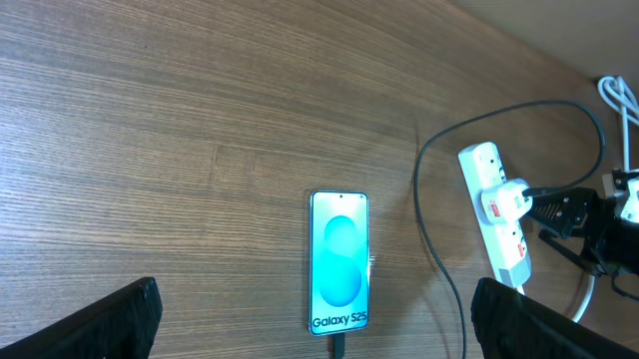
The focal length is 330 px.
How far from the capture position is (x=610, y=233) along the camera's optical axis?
1.234ft

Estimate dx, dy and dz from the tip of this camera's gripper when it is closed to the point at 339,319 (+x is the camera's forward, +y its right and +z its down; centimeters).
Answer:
(24.1, 2.2, 11.1)

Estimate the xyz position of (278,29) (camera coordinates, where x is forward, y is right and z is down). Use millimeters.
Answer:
(349, -46, -164)

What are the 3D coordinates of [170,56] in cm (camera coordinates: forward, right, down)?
(29.6, -13.8, -11.5)

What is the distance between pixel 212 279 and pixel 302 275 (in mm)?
89

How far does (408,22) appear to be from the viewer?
440mm

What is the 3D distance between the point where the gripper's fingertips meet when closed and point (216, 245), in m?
0.224

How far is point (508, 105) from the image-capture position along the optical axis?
0.524 meters

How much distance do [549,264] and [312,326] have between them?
437mm

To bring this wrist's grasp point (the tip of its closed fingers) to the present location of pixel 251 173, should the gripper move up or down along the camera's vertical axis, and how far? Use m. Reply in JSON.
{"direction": "up", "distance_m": 0.041}

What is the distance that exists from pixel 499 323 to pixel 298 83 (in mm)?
314

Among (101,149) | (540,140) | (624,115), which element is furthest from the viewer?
(624,115)

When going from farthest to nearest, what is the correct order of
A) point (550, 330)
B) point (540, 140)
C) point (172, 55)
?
1. point (540, 140)
2. point (172, 55)
3. point (550, 330)

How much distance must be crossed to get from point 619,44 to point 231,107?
0.673 metres

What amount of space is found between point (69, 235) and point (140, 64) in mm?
154

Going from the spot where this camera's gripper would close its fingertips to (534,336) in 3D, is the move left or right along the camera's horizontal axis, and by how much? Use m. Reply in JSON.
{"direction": "right", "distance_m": 0.048}

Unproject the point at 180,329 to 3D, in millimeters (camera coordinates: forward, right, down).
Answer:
(275, -120, 128)

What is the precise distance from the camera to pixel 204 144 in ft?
0.990

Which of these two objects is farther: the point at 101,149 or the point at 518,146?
the point at 518,146

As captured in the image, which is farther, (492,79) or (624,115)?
(624,115)

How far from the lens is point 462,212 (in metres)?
0.447

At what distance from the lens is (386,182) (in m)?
0.393

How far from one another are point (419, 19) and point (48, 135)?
447mm

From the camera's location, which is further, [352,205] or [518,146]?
[518,146]

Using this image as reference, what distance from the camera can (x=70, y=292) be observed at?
245mm

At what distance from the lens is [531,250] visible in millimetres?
510

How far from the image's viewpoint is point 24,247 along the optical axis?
0.774 ft
